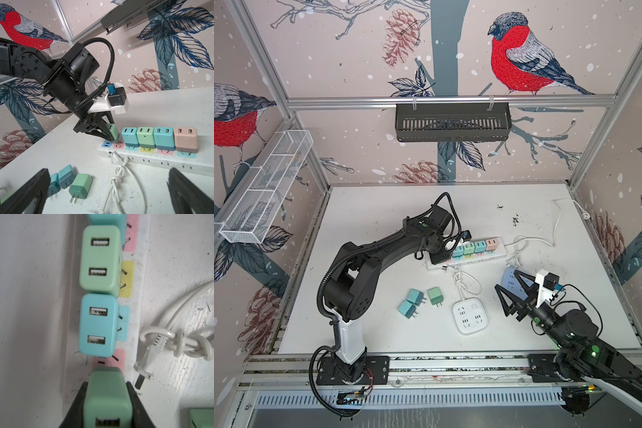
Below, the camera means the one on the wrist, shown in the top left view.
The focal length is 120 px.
**left/right distance from the fingertips to the power strip located at (205, 160)**
187 millimetres right

**left/right distance from the fingertips to the blue charger located at (130, 136)**
59 millimetres right

**left/right distance from the fingertips to the green charger located at (144, 136)**
90 millimetres right

**left/right distance from the fingertips to the pink socket located at (118, 146)**
33 millimetres right

**left/right distance from the fingertips to the pink charger located at (185, 139)**
159 millimetres right

**what's the forward distance to the pink socket located at (118, 146) from the fingertips along the approach axis**
204 millimetres

**What advance is still needed to bring the fingertips level with the power strip located at (205, 160)?**
98 millimetres

**How much more must the gripper move forward for its fingers to be level with the pink charger located at (185, 139)?**
125 millimetres

